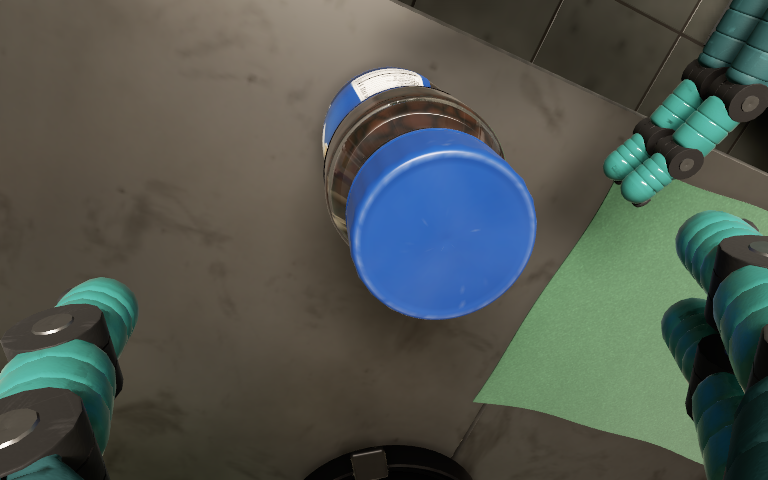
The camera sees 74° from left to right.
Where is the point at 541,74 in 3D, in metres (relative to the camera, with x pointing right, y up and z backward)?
(0.098, 0.103, -0.318)

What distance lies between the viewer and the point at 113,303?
0.393ft

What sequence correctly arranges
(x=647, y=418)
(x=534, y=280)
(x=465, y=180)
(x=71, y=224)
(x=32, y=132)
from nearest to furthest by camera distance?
(x=465, y=180) < (x=32, y=132) < (x=71, y=224) < (x=534, y=280) < (x=647, y=418)

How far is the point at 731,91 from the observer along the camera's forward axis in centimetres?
22.0

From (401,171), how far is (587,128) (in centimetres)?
22.5

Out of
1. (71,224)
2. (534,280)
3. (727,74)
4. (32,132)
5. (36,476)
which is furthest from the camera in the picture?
(534,280)

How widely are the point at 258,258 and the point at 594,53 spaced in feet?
3.583

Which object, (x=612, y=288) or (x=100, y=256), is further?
(x=612, y=288)

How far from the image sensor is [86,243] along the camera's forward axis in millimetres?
329

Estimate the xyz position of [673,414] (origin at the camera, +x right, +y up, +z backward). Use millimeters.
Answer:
(258, -156, -454)

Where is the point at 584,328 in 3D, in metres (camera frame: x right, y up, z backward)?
(0.159, -0.070, -0.403)

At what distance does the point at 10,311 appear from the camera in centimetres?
34.2

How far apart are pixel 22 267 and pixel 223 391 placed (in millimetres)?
160

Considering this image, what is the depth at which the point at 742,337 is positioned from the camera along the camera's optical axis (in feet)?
0.257

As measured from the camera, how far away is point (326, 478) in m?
0.415

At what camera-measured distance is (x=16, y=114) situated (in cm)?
29.3

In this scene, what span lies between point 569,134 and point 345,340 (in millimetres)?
215

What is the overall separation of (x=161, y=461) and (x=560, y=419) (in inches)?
13.18

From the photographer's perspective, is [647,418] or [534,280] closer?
[534,280]

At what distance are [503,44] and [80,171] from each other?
1.022 metres

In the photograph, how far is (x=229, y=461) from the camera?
0.419 m

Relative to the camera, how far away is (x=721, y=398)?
3.74 inches
